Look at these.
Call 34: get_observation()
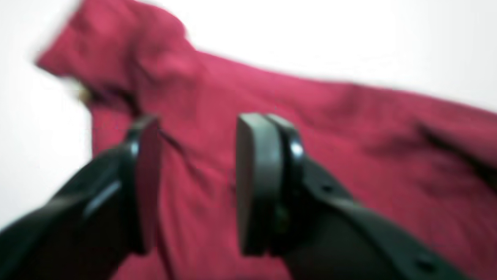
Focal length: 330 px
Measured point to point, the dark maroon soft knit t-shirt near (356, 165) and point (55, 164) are 22 cm apart.
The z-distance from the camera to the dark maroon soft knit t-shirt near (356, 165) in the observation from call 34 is 27 cm.
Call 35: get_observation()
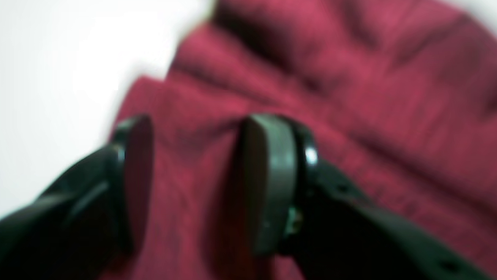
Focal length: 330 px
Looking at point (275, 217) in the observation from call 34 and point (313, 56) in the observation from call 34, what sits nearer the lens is point (275, 217) in the observation from call 34.
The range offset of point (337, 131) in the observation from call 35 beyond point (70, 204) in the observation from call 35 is 8 cm.
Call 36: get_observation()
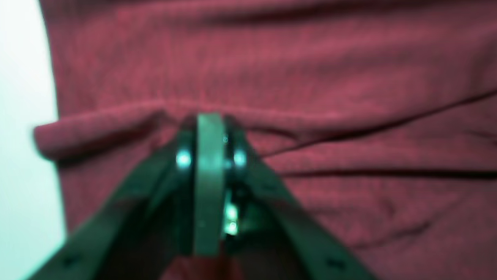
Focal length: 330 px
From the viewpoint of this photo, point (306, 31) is 18 cm away.
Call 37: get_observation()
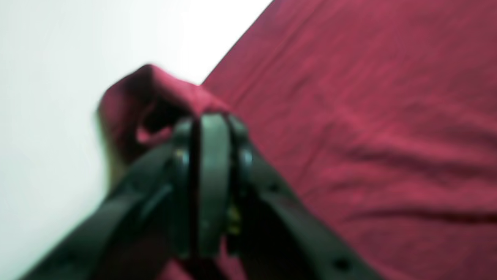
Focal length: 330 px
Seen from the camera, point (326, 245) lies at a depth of 7 cm.
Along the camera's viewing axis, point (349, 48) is 19 cm out.
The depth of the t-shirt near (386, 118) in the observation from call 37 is 19 cm.
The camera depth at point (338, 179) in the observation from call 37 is 18 cm.
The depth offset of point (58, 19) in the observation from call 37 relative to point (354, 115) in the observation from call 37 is -3 cm.
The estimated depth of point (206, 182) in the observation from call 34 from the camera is 23 cm.
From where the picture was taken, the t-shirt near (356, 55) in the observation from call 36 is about 18 cm away.
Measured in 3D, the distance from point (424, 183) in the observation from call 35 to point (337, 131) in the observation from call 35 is 4 cm.
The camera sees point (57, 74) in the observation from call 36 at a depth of 18 cm.
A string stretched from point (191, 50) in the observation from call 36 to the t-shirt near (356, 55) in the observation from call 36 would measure 9 cm.
